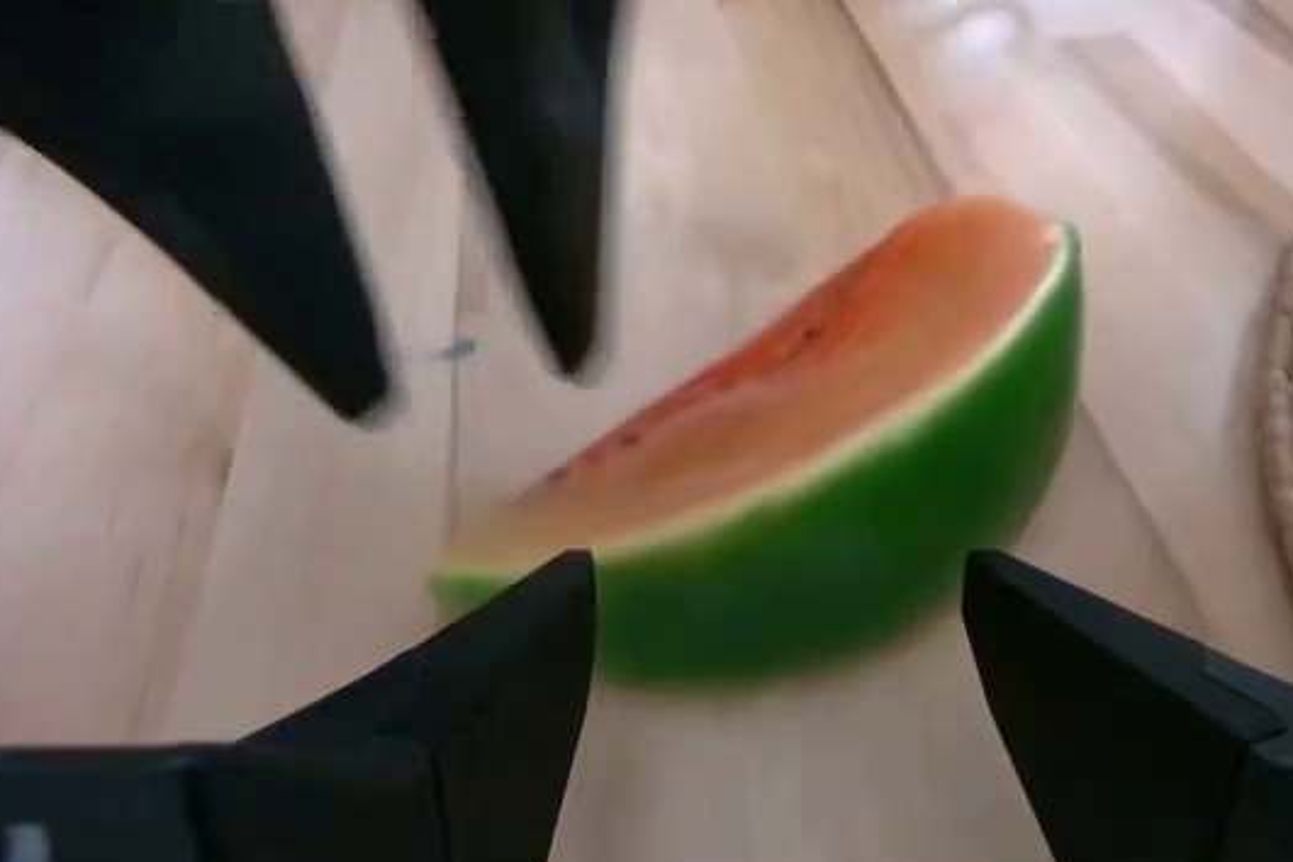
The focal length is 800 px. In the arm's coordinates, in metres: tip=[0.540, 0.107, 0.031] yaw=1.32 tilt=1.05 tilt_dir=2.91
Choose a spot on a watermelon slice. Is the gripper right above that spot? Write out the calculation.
Watermelon slice: at (795, 463)
Going straight down, the gripper lands at: (791, 666)
Offset right in the image ≈ 0.000 m
Offset up in the image ≈ 0.016 m
Image right, in the arm's axes = (cos(yaw), sin(yaw)) = (cos(1.32), sin(1.32)) = (0.248, 0.969)
Image up, in the arm's axes = (-sin(yaw), cos(yaw)) = (-0.969, 0.248)
Move = offset right × image right + offset up × image up = 0.000 × (0.248, 0.969) + 0.016 × (-0.969, 0.248) = (-0.016, 0.004) m
New position = tip + move = (0.540, 0.107) + (-0.016, 0.004) = (0.524, 0.111) m
Length of the move = √((-0.016)² + 0.004²) = 0.016 m
Lined up (within 0.02 m)? 0.016 < 0.02, so yes
